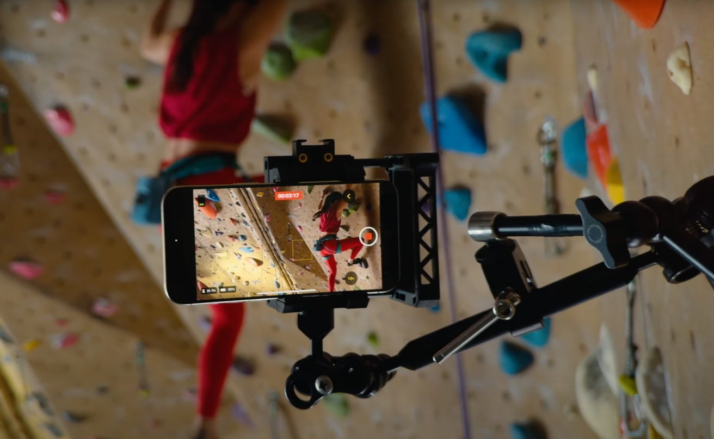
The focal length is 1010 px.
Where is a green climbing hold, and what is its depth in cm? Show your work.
Position in the image: (309, 34)
Edge pixels: (299, 61), (318, 12)
Apparent size = sqrt((318 - 299)^2 + (61 - 12)^2) = 53 px
Real size ≈ 17.2 cm
Distance from the camera = focal length * real size / apparent size = 1010 * 17.2 / 53 = 327.8 cm
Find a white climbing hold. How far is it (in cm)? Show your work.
Position in the image: (680, 68)
Edge pixels: (678, 48), (684, 93)
Apparent size = sqrt((684 - 678)^2 + (93 - 48)^2) = 45 px
Real size ≈ 9.6 cm
Distance from the camera = focal length * real size / apparent size = 1010 * 9.6 / 45 = 215.5 cm
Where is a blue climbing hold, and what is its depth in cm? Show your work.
Position in the image: (455, 125)
Edge pixels: (424, 102), (485, 153)
Apparent size = sqrt((485 - 424)^2 + (153 - 102)^2) = 80 px
Real size ≈ 25.2 cm
Distance from the camera = focal length * real size / apparent size = 1010 * 25.2 / 80 = 318.1 cm
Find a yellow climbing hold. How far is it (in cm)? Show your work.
Position in the image: (614, 183)
Edge pixels: (613, 157), (616, 203)
Apparent size = sqrt((616 - 613)^2 + (203 - 157)^2) = 46 px
Real size ≈ 12.6 cm
Distance from the camera = focal length * real size / apparent size = 1010 * 12.6 / 46 = 276.7 cm
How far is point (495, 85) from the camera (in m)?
3.118
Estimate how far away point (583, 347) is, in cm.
317.1
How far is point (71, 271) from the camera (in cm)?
405.5
